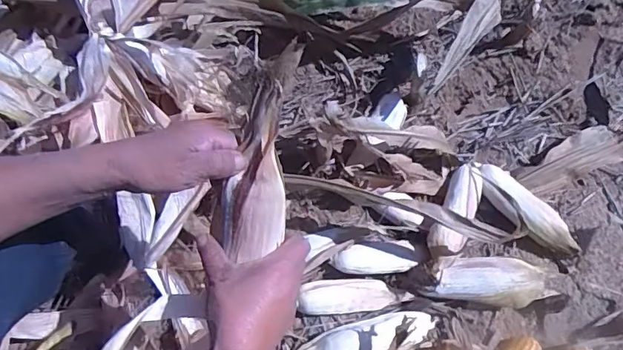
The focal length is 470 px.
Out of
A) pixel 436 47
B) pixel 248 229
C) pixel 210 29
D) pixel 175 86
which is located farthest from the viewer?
pixel 436 47

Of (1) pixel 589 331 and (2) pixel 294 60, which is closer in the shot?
(2) pixel 294 60

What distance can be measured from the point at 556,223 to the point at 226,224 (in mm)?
642

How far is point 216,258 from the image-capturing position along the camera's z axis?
0.409m

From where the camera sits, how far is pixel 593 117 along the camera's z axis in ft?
3.126

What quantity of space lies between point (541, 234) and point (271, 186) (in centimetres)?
62.3

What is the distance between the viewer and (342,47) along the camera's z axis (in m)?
0.914

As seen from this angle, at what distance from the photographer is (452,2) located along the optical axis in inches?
32.97

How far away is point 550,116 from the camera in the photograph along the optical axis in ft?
3.045

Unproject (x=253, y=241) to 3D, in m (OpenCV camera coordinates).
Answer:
(-0.049, 0.056, 0.400)

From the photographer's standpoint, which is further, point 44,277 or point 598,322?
point 598,322

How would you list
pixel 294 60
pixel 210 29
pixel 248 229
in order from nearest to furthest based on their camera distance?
1. pixel 248 229
2. pixel 294 60
3. pixel 210 29

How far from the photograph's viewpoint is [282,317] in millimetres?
387

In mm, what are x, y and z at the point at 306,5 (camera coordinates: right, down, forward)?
(-8, -294, 820)

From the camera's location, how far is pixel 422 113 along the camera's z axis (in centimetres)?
93.7

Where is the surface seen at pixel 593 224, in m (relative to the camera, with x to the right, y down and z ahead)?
(0.523, 0.091, 0.875)

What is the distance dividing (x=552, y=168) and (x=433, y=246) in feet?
0.974

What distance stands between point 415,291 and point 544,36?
609 mm

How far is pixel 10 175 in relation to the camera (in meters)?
0.354

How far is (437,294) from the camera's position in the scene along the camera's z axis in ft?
2.587

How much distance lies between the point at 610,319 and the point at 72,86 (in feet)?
3.228

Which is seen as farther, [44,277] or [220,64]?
[220,64]

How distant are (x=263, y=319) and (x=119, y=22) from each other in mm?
535
